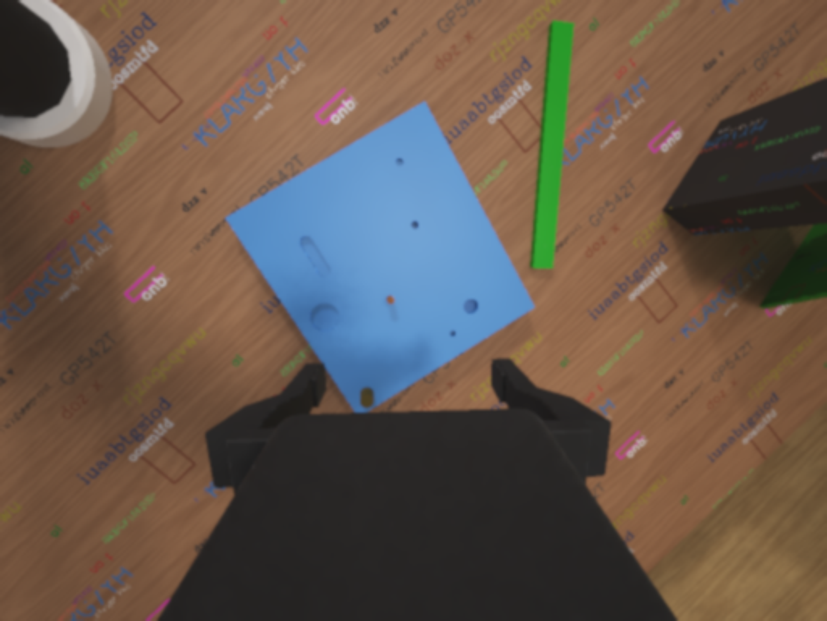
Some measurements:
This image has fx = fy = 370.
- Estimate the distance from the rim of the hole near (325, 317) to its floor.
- 4 mm
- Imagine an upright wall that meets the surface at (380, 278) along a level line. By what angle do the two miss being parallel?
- 90°
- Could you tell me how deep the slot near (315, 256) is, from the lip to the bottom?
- 4 mm
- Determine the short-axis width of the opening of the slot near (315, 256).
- 9 mm
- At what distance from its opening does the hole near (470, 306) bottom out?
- 8 mm
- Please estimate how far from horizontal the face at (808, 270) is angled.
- 64°
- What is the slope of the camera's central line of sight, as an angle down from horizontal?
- 80°
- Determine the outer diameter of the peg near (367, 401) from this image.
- 10 mm
